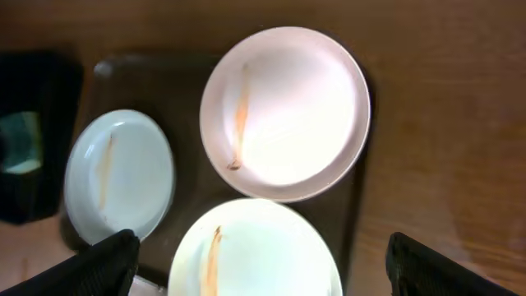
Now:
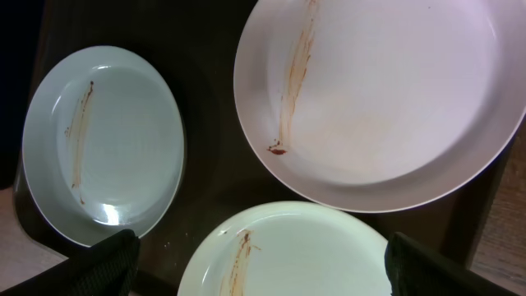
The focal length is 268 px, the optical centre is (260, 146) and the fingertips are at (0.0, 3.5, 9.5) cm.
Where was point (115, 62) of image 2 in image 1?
[128, 119]
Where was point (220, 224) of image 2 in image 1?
[198, 220]
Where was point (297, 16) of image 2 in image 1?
[238, 81]
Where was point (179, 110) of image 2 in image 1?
[170, 149]
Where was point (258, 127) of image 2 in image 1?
[219, 152]
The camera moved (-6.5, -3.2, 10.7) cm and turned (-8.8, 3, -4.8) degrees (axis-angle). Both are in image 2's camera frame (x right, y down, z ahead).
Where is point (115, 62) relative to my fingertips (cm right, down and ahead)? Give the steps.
Match in image 1: (128, 119)
Lens distortion: small
With the camera's turn undone = (128, 119) rotated by (8.8, -3, 4.8) degrees = (110, 63)
Disparity in x = 110 - 115 = -5 px, too small to triangulate
Depth ≈ 26.0 cm
Right of the camera ≈ -14.3 cm
Down from the camera ≈ -8.3 cm
Offset = (right, down, depth) - fingertips = (-14.3, -8.3, 26.0) - (0.0, 3.5, 9.5) = (-14.3, -11.8, 16.5) cm
Between the fingers? no
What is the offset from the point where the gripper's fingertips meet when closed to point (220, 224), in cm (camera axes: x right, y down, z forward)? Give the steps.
Match in image 1: (198, 220)
Lens distortion: small
With the camera's turn undone = (198, 220) rotated by (8.8, -3, 4.8) degrees = (181, 172)
Disparity in y = 172 - 224 = -52 px
Pixels from centre = 172 - 146 = 26 px
Depth = (focal length * move down - pixels from centre * move ahead) / disparity = (268 * (-3.2) - 26 * 10.7) / (-52) = (-857.6 - 278.2) / (-52) = -1135.8 / (-52) = 21.8 cm
Right of the camera = (x - centre x) * depth / focal length = (220 - 260) * 21.8 / 268 = -3.3 cm
Down from the camera = (y - centre y) * depth / focal length = (224 - 146) * 21.8 / 268 = 6.3 cm
Offset = (right, down, depth) - fingertips = (-3.3, 6.3, 21.8) - (0.0, 3.5, 9.5) = (-3.3, 2.8, 12.3) cm
Between the fingers? no
